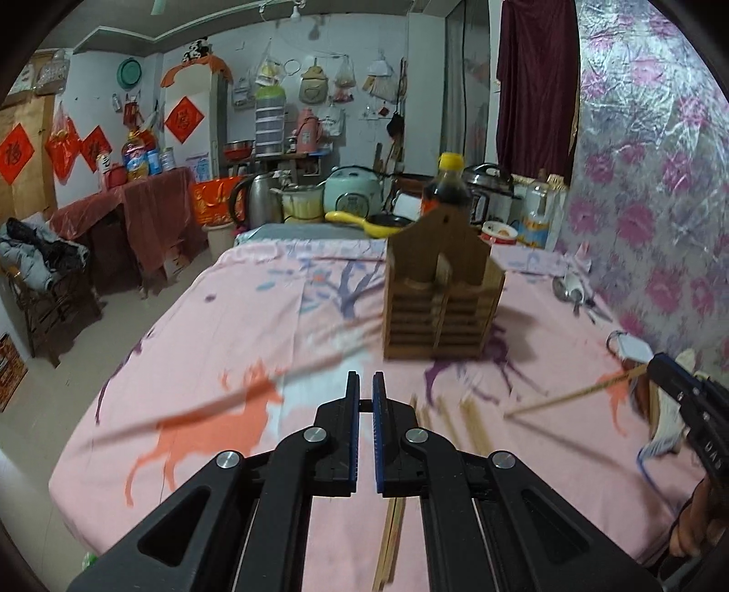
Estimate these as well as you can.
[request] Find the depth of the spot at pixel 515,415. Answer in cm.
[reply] About 28.9 cm
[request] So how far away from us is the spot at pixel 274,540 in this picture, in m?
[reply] About 0.041 m
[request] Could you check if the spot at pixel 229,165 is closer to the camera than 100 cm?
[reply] Nope
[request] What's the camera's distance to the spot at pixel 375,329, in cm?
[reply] About 42.4 cm
